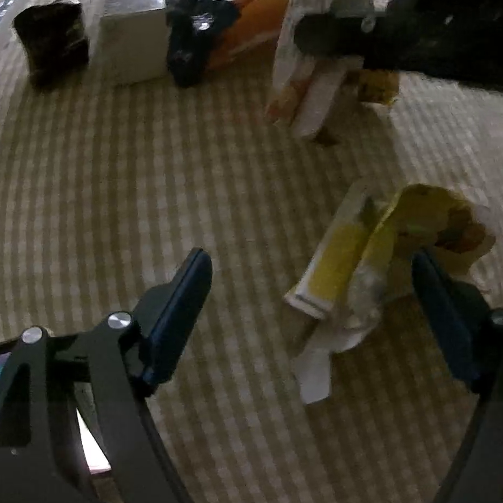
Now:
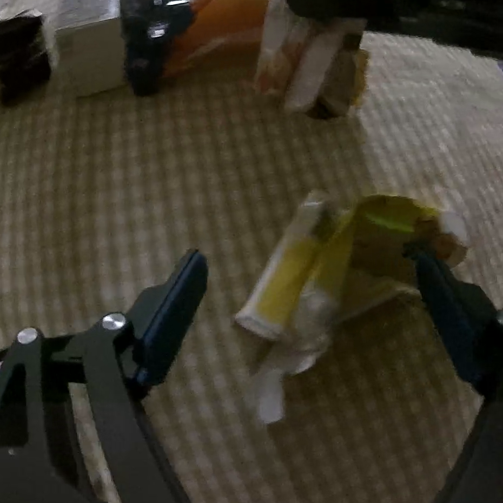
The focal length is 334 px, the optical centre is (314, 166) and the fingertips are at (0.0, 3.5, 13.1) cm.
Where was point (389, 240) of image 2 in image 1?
[426, 229]
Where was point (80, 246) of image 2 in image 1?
[120, 230]
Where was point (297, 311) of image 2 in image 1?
[350, 288]
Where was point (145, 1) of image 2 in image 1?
out of view
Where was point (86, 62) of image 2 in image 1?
[130, 50]
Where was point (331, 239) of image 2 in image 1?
[376, 225]
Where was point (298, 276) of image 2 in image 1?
[346, 258]
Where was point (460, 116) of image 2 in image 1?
[483, 119]
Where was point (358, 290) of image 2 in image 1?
[397, 275]
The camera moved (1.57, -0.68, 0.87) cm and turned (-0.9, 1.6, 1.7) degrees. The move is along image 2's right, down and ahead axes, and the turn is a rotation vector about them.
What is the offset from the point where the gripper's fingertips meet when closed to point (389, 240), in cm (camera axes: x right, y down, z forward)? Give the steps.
Same point in image 1: (426, 229)
Lens distortion: too large to triangulate
Depth by eye ≈ 13.7 cm
Right of the camera ≈ 3.2 cm
Down from the camera ≈ 3.2 cm
From the fingertips = (right, down, depth) − fingertips = (3.2, 3.2, 13.7) − (0.0, 3.5, 13.1) = (3.2, -0.3, 0.6) cm
Between the fingers? maybe
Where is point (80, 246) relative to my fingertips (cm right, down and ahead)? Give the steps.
Same point in image 1: (120, 230)
Lens distortion: too large to triangulate
Depth by eye ≈ 12.3 cm
Right of the camera ≈ -10.8 cm
Down from the camera ≈ 3.7 cm
From the fingertips = (right, down, depth) − fingertips = (-10.8, 3.7, 12.3) − (0.0, 3.5, 13.1) = (-10.8, 0.2, -0.8) cm
Between the fingers? no
